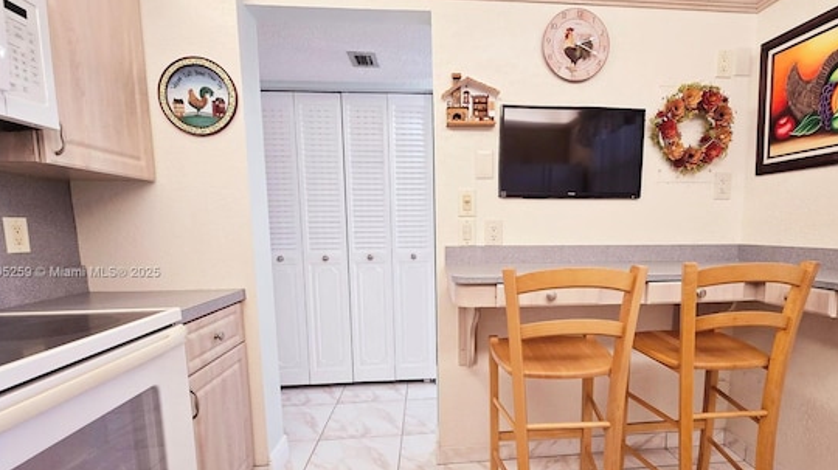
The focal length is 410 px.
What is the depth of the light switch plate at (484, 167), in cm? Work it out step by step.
Opposite edges: (484, 150), (484, 179)
Physical size ≈ 13.8 cm
Apparent size = 179 - 150 = 29 px
Distance = focal length × physical size / apparent size = 410 × 13.8 / 29 = 195.1 cm
